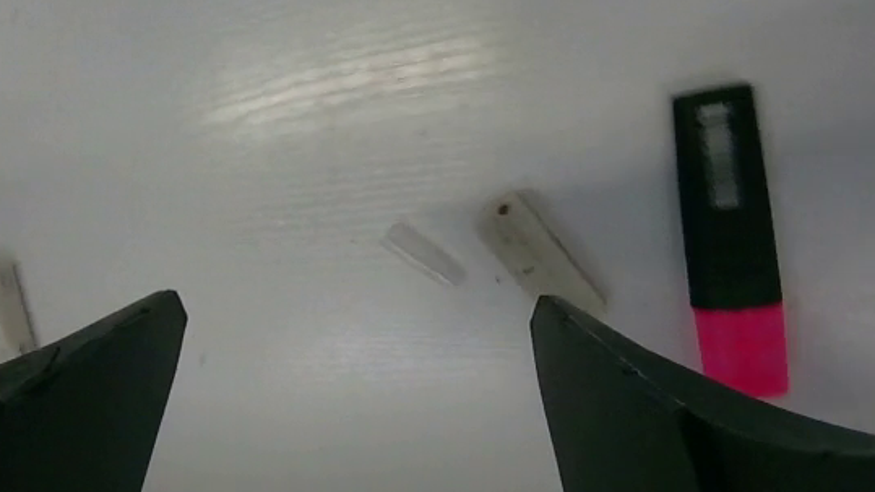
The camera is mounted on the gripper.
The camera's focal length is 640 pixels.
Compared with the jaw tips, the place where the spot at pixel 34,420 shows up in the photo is lower.
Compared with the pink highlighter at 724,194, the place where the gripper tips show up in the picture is lower.
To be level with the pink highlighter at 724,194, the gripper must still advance 58 mm.
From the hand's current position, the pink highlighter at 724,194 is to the right.
